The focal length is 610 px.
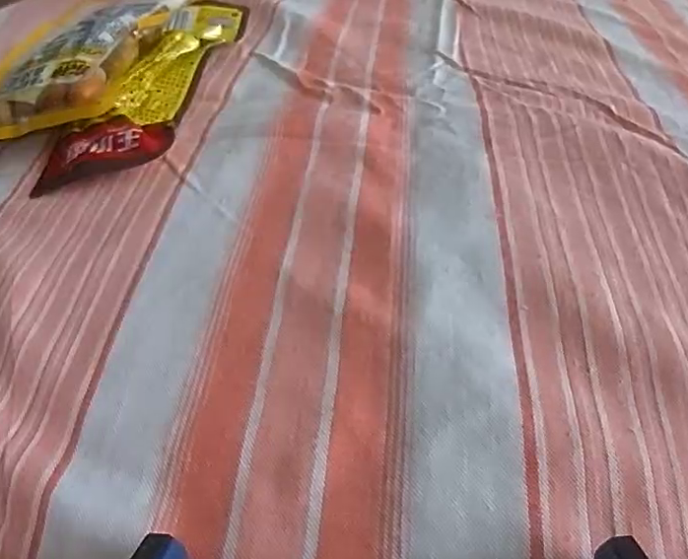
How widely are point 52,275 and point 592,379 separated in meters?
0.154

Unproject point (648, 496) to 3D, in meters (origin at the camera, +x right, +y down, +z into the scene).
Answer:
(0.060, 0.041, 0.103)

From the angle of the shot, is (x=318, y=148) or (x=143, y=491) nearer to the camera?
(x=143, y=491)

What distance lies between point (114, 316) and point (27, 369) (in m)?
0.028

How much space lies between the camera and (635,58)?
10.17 inches

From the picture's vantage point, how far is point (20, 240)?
19.7 cm

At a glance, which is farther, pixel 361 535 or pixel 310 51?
pixel 310 51

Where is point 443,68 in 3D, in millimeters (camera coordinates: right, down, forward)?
(40, -90, 243)

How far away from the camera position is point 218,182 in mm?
191

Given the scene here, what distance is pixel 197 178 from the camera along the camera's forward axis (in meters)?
0.196

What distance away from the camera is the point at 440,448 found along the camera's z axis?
11.5 centimetres

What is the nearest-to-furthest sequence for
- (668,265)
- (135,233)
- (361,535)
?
(361,535) → (668,265) → (135,233)

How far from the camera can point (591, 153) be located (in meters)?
0.192

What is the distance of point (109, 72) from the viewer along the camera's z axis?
8.88 inches

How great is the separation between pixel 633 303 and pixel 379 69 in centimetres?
15.1

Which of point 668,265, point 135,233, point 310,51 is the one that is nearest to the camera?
point 668,265

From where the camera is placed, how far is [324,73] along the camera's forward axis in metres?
0.244

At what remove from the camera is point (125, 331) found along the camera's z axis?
0.477ft

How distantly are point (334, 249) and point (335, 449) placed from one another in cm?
6.0

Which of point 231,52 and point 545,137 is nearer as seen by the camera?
point 545,137

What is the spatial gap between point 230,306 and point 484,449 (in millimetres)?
71

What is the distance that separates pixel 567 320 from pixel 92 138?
0.626 ft

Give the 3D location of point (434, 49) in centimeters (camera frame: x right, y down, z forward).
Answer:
(3.9, -10.4, 25.8)
